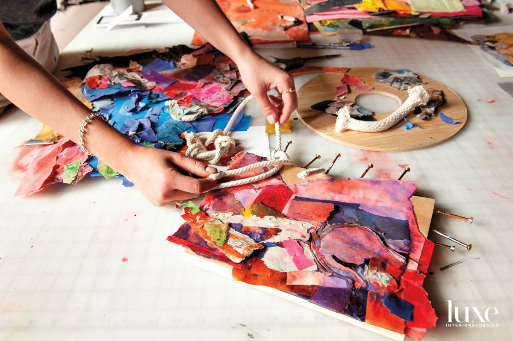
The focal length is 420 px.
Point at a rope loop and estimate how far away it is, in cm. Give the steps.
Pixel: (387, 122)
Edges: (336, 129), (428, 97)
Apparent span = sqrt((428 - 336)^2 + (129 - 97)^2) = 97 px
Physical span ≈ 18.2 cm
Depth = focal length * physical span / apparent span = 420 * 18.2 / 97 = 78.8 cm
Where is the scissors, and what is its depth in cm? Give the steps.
Pixel: (297, 61)
Edges: (264, 57), (341, 55)
Apparent span = sqrt((341 - 264)^2 + (57 - 55)^2) = 77 px
Physical span ≈ 18.4 cm
Depth = focal length * physical span / apparent span = 420 * 18.4 / 77 = 100.4 cm
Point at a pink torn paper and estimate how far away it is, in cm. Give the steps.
Pixel: (51, 166)
Edges: (14, 194), (78, 148)
Apparent span = sqrt((78 - 14)^2 + (194 - 148)^2) = 79 px
Physical span ≈ 14.2 cm
Depth = focal length * physical span / apparent span = 420 * 14.2 / 79 = 75.5 cm
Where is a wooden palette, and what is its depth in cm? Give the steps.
Pixel: (388, 135)
Edges: (299, 103), (464, 124)
Apparent span = sqrt((464 - 299)^2 + (124 - 103)^2) = 166 px
Physical span ≈ 32.1 cm
Depth = focal length * physical span / apparent span = 420 * 32.1 / 166 = 81.2 cm
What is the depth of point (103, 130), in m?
0.67
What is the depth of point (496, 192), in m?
0.69
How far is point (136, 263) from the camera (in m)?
0.62
